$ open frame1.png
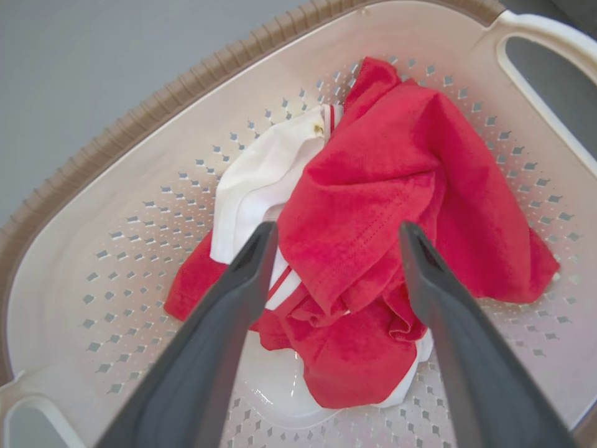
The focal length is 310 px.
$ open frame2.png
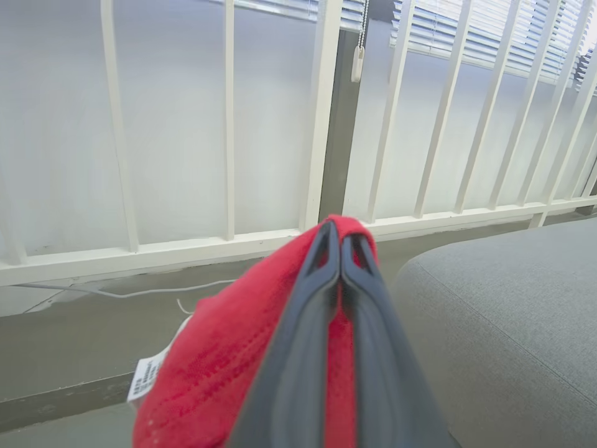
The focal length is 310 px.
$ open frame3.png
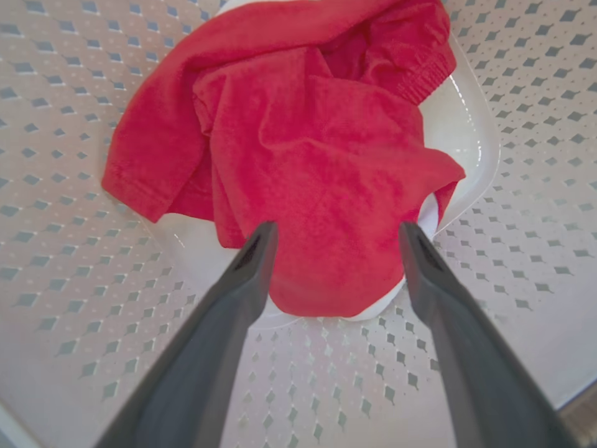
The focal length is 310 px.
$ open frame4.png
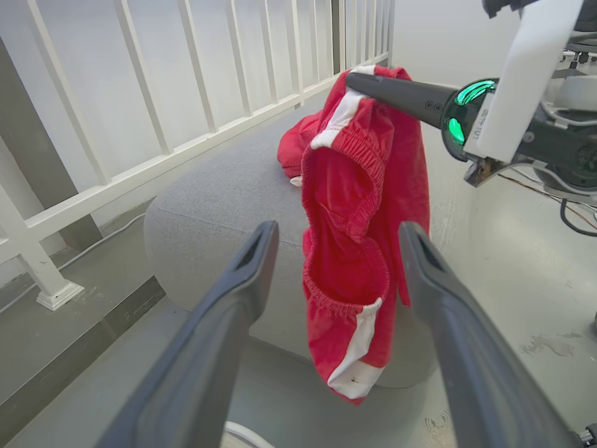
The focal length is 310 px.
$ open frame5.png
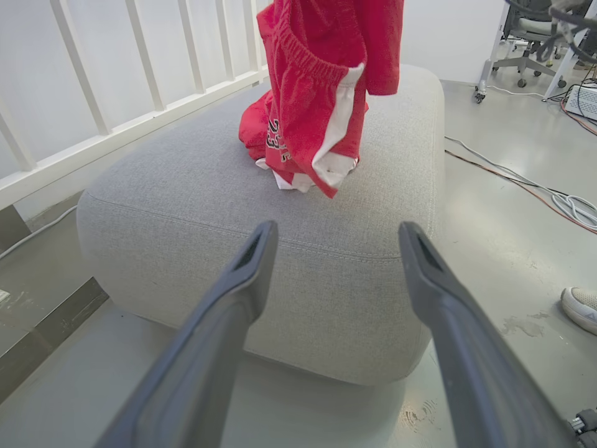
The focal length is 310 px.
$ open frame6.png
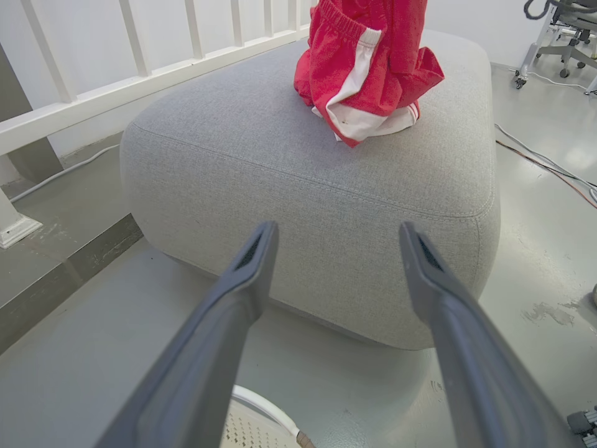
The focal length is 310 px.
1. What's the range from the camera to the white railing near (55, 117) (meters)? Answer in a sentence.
The distance between the lens and the white railing near (55, 117) is 0.581 metres.
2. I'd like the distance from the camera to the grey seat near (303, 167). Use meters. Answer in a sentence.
The distance from the camera to the grey seat near (303, 167) is 0.346 metres.
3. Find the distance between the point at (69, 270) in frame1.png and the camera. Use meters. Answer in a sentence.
Looking through the camera, the point at (69, 270) in frame1.png is about 0.155 metres away.
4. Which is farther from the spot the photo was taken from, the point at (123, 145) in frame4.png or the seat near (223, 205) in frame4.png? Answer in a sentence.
Depth comparison of the point at (123, 145) in frame4.png and the seat near (223, 205) in frame4.png: the farther is the point at (123, 145) in frame4.png.
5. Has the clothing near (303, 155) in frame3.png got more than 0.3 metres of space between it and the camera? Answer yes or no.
no
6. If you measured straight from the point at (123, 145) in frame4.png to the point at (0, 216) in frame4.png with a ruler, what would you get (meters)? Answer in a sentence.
The distance separating the point at (123, 145) in frame4.png and the point at (0, 216) in frame4.png is roughly 0.466 metres.
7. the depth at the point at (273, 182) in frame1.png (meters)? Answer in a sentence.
The camera is separated from the point at (273, 182) in frame1.png by 0.179 metres.
